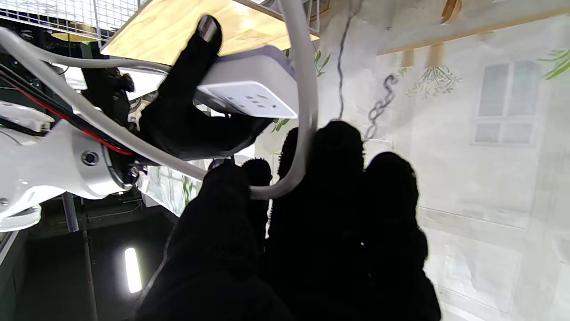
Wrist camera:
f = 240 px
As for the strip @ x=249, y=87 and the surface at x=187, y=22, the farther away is the surface at x=187, y=22.
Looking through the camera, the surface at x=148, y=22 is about 34.6 cm away.
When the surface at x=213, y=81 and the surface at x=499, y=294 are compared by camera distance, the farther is the surface at x=499, y=294.
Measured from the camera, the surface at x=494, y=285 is 45.2 cm away.
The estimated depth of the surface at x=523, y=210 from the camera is 42.1 cm.
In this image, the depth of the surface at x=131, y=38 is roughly 40.3 cm.
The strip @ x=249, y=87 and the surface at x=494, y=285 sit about 58.2 cm from each other.
